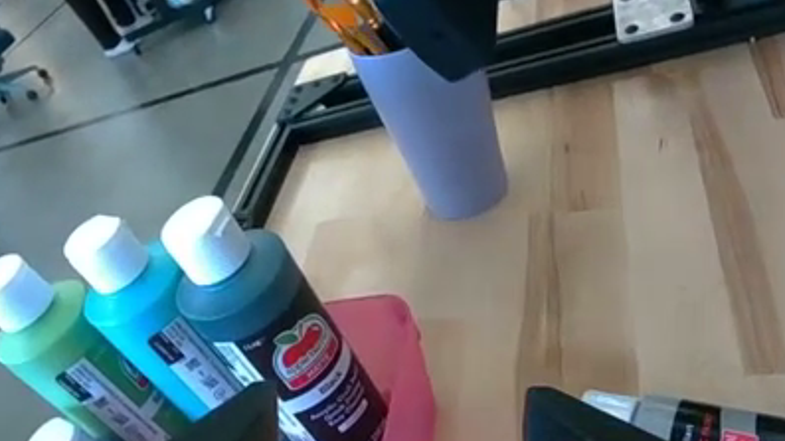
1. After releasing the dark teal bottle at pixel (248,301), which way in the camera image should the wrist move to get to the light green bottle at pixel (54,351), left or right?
left
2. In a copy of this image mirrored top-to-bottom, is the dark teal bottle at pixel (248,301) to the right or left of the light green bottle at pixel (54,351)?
right
